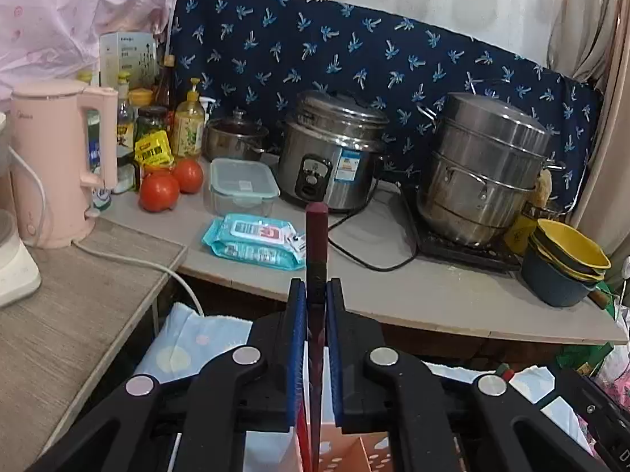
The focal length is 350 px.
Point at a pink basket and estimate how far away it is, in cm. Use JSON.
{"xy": [369, 470], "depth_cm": 21.1}
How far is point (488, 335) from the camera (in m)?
0.553
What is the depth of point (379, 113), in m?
0.811
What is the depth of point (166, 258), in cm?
50.0
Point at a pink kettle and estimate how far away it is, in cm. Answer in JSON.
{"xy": [47, 109], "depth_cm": 35.5}
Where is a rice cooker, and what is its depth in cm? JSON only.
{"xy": [331, 152], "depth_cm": 76.1}
